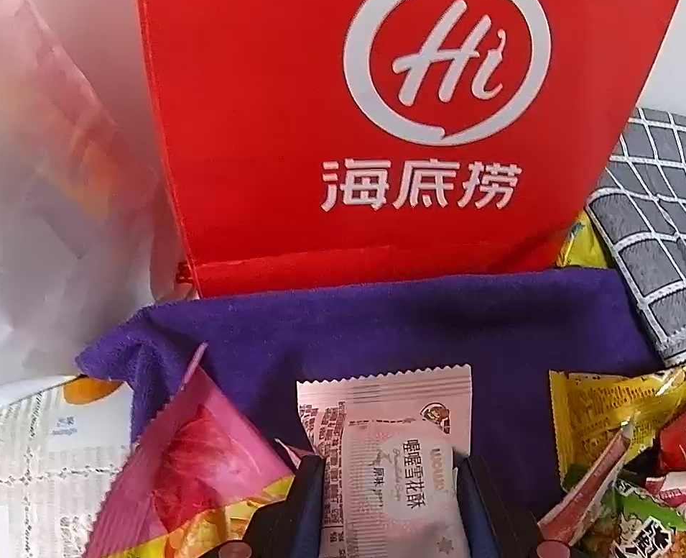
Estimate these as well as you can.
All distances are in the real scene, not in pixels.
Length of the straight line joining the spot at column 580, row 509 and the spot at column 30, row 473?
0.26m or so.

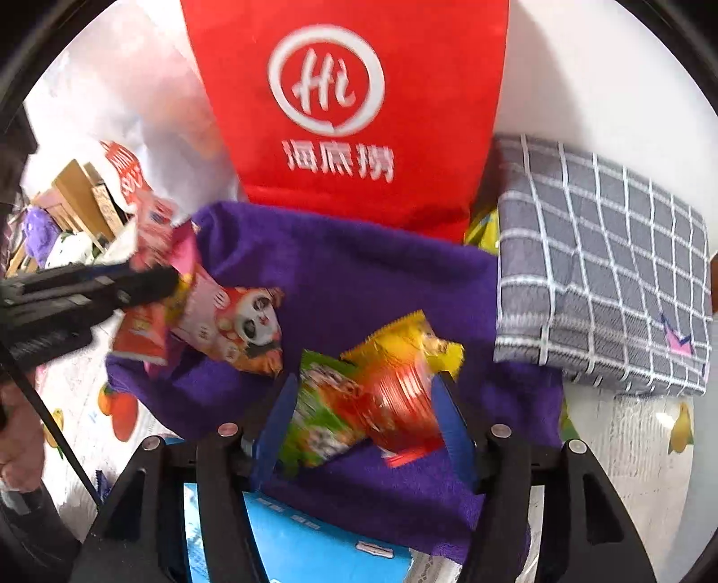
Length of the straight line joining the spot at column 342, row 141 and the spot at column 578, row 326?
0.21m or so.

